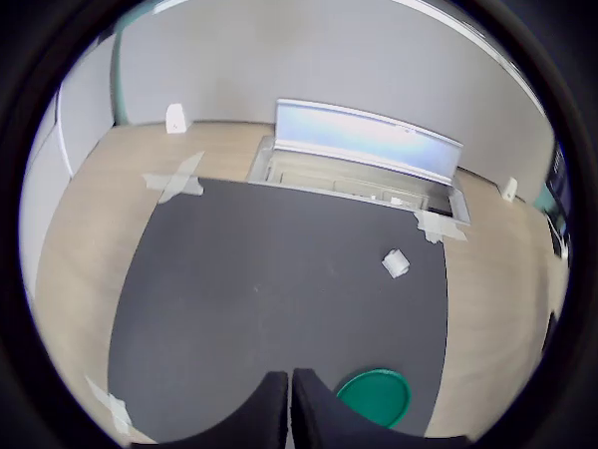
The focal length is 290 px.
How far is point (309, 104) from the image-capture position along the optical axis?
0.381 m

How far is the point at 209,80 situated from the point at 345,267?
1.128ft

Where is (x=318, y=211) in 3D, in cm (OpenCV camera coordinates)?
(2.4, -1.7, 35.2)

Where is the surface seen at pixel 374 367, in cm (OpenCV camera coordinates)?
(7.6, 14.4, 23.9)

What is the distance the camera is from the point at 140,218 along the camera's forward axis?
0.325 metres

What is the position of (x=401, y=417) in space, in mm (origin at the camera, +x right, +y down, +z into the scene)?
(108, 202, 194)

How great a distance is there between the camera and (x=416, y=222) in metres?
0.354

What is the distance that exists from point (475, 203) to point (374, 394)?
0.364 metres

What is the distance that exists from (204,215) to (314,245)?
13.9 cm

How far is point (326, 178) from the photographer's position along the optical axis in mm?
447

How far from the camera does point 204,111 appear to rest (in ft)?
1.374

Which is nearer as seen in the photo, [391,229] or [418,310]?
[418,310]

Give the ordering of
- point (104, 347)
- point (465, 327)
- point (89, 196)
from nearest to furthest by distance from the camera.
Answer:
point (104, 347) → point (465, 327) → point (89, 196)

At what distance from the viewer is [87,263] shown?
26.9 centimetres

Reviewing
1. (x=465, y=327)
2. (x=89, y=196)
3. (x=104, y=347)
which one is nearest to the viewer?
(x=104, y=347)

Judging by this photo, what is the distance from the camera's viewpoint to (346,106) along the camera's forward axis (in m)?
0.384

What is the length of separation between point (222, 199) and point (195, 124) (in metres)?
0.208

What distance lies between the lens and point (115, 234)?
0.304 meters

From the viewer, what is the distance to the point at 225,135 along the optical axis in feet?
1.429

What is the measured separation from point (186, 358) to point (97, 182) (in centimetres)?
36.4

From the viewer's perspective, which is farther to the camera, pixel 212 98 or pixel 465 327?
pixel 212 98

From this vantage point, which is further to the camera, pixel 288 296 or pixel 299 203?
pixel 299 203

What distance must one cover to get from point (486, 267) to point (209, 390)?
1.312ft
